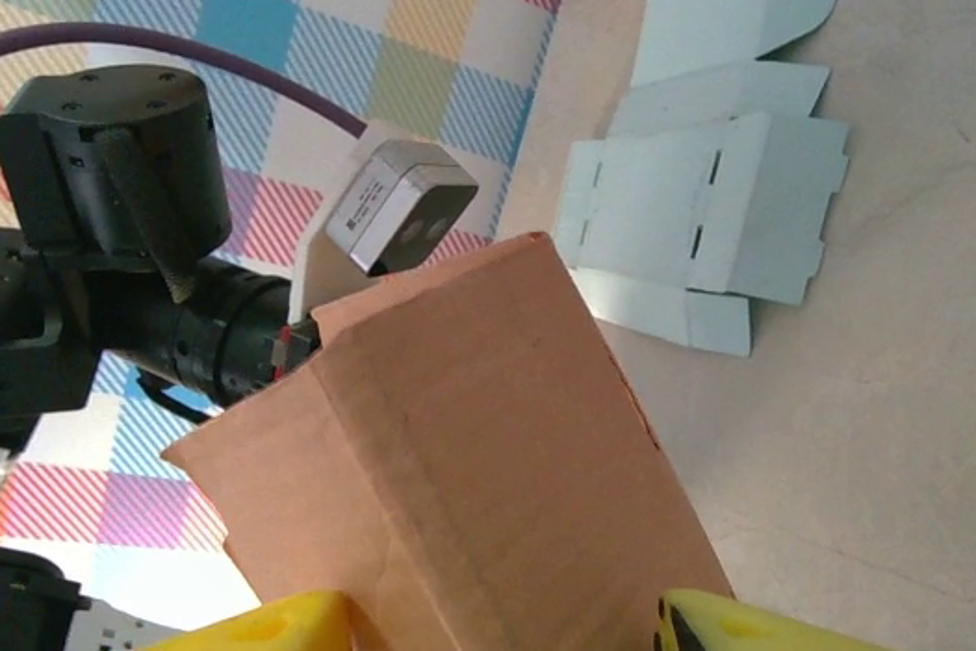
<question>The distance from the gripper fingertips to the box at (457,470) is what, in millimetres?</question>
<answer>Approx. 23 mm.</answer>
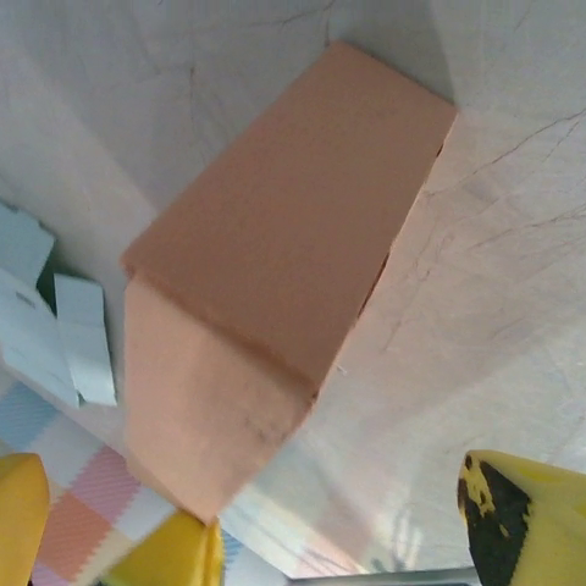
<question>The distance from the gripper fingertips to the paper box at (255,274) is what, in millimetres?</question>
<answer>Approx. 39 mm.</answer>
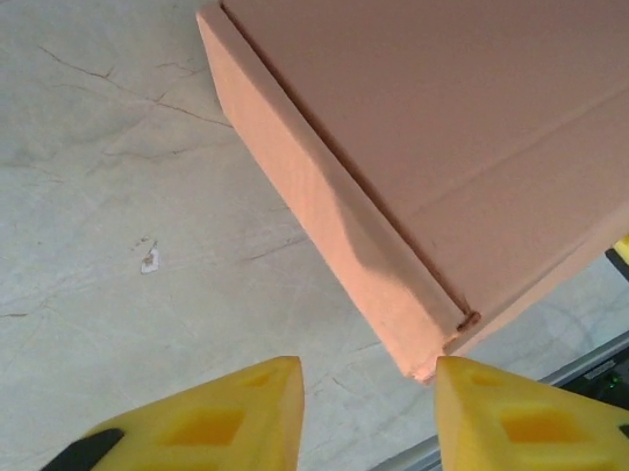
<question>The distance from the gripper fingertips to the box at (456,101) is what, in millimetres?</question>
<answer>Approx. 66 mm.</answer>
